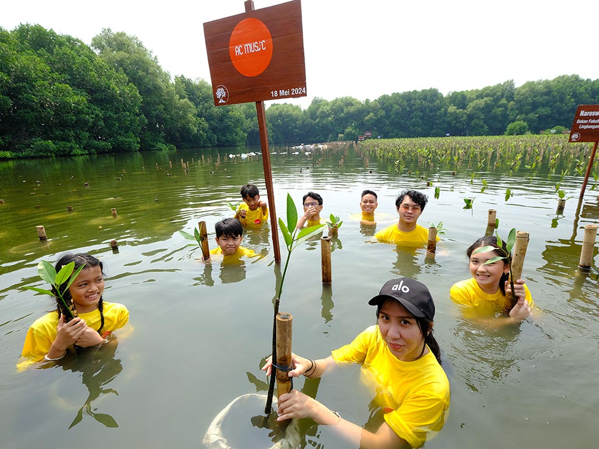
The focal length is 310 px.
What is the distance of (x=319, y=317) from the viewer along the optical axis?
4192 millimetres

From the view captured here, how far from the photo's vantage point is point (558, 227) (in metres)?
7.44

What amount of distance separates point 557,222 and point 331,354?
26.0ft

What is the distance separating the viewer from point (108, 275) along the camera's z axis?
18.0 feet

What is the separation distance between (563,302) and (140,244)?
25.7 feet

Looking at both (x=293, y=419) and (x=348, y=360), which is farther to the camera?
(x=348, y=360)

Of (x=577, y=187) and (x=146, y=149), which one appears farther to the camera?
(x=146, y=149)

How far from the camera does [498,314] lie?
370 centimetres

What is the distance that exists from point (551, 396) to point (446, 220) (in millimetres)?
6127

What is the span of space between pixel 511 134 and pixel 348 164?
6742cm

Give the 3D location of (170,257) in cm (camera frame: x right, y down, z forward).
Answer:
(-259, 66, 629)

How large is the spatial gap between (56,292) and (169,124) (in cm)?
5545

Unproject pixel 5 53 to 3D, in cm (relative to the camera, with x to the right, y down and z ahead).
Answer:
(-2700, -1576, 2925)

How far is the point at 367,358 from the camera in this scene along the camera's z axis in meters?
2.93

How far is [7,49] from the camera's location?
1161 inches

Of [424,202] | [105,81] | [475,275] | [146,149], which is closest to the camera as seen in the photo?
[475,275]

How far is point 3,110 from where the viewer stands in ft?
96.5

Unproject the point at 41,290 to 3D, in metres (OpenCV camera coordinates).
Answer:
(-1.89, 0.48, 2.32)

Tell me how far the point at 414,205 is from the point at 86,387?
5.48 m

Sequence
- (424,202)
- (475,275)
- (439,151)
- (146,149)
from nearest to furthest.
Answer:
1. (475,275)
2. (424,202)
3. (439,151)
4. (146,149)

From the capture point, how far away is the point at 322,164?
25134 mm

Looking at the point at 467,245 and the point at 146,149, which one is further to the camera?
the point at 146,149

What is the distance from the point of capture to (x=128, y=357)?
346 cm
